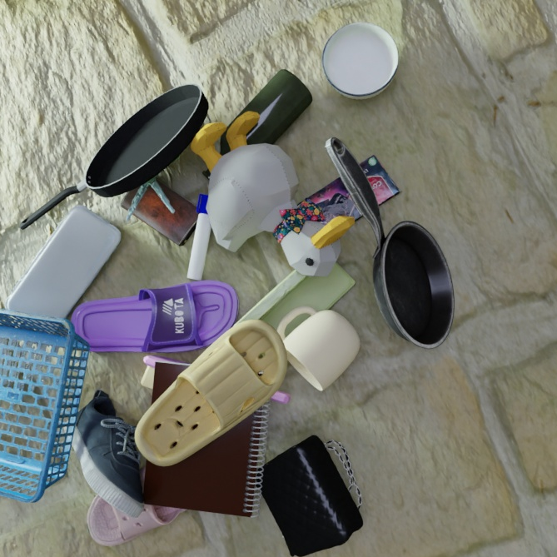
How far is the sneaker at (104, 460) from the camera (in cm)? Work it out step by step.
Opposite edges: (98, 390), (128, 516)
True size parallel to the image plane ≈ 19.0 cm
Apparent size = √((128 - 98)² + (516 - 390)²) = 130 px
Focal length ≈ 760 px
Distance = focal length · true size / apparent size = 760 · 19.0 / 130 = 111.1 cm
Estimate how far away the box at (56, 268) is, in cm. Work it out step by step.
Opposite edges: (100, 216), (30, 315)
True size parallel to the image plane ≈ 19.1 cm
Apparent size = √((100 - 30)² + (315 - 216)²) = 121 px
Distance = focal length · true size / apparent size = 760 · 19.1 / 121 = 120.0 cm
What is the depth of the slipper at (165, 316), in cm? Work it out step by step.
Opposite edges: (75, 332), (237, 308)
True size parallel to the image plane ≈ 25.2 cm
Apparent size = √((237 - 75)² + (332 - 308)²) = 164 px
Distance = focal length · true size / apparent size = 760 · 25.2 / 164 = 116.8 cm
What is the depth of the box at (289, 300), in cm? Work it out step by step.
Opposite edges: (238, 322), (355, 281)
True size parallel to the image plane ≈ 18.7 cm
Apparent size = √((355 - 238)² + (322 - 281)²) = 124 px
Distance = focal length · true size / apparent size = 760 · 18.7 / 124 = 114.6 cm
